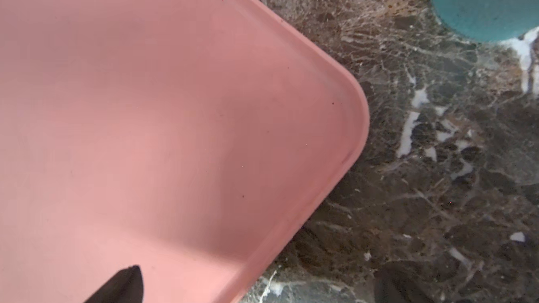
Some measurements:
Laying a cloth over one half of the frame, right or left, which half leaves the part of the salmon-pink tray at [112, 120] covered?
1: left 2: right
1
Would swinging the camera left bring the salmon-pink tray at [112, 120] closer to the middle of the image?
1: yes 2: no
1
